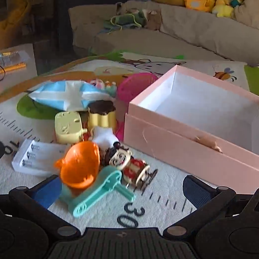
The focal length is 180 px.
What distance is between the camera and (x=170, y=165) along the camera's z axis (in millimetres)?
241

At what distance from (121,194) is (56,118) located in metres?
0.15

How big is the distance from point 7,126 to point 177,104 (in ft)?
1.06

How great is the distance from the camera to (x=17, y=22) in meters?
1.50

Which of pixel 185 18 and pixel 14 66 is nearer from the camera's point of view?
pixel 14 66

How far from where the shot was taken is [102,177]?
0.19m

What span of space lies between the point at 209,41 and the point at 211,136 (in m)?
1.21

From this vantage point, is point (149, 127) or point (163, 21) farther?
point (163, 21)

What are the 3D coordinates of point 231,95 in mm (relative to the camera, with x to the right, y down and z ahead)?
(201, -68, 325)

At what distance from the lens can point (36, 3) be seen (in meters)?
3.05

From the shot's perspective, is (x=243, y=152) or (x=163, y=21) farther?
(x=163, y=21)

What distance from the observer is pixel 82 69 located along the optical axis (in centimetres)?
47.4

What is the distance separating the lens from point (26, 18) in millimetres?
1612

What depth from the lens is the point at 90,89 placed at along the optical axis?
0.873 ft

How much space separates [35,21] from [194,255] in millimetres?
4434

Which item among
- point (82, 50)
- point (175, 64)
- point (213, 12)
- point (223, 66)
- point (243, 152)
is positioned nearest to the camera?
point (243, 152)

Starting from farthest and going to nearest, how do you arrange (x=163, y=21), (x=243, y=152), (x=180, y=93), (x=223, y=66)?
(x=163, y=21) → (x=223, y=66) → (x=180, y=93) → (x=243, y=152)

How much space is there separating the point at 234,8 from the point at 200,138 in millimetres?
1231

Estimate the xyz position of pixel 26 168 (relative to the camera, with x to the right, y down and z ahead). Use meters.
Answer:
(-0.128, 0.048, 0.202)

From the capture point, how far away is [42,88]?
0.27m

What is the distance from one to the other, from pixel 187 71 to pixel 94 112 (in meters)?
0.21

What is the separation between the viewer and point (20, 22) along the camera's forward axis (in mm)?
1543

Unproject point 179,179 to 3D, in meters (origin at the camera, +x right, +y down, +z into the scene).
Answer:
(0.063, 0.063, 0.224)
